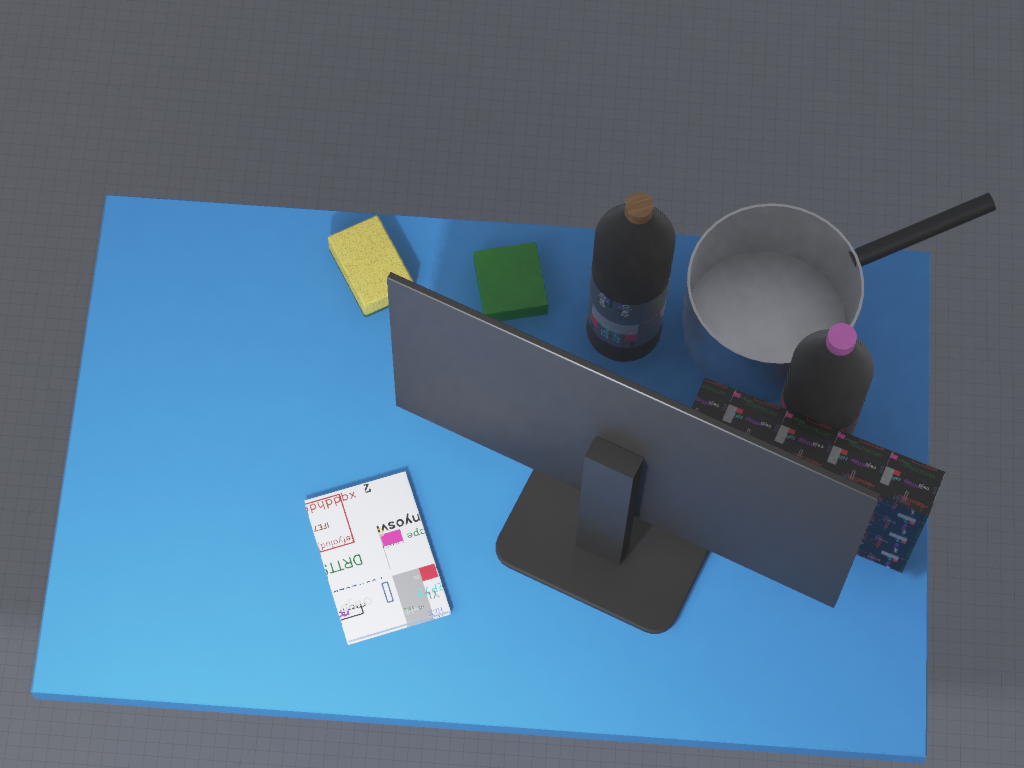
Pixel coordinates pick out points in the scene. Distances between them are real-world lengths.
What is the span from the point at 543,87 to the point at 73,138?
2.459 feet

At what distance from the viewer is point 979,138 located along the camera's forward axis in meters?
4.065

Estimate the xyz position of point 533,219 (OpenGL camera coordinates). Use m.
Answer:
(0.034, 0.257, -3.997)

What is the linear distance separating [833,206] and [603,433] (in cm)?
149.1

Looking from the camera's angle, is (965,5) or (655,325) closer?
(655,325)

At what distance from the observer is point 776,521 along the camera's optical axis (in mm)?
2607

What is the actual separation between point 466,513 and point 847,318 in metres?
0.502

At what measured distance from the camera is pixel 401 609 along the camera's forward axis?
111.52 inches

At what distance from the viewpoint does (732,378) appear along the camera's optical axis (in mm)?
2918

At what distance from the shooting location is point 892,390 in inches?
116.59

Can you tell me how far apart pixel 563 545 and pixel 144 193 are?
4.547ft

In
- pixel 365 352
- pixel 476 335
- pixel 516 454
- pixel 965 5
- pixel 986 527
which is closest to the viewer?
pixel 476 335

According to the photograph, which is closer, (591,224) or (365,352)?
(365,352)

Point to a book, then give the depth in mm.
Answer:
(377, 558), 2856 mm

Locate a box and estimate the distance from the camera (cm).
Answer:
(510, 282), 298.1 cm

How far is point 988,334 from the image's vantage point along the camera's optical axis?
3929mm

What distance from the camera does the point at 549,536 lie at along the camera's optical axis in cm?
287.4

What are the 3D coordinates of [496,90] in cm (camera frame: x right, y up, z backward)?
(-2.5, 46.9, -408.8)

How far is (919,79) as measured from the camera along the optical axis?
13.472ft
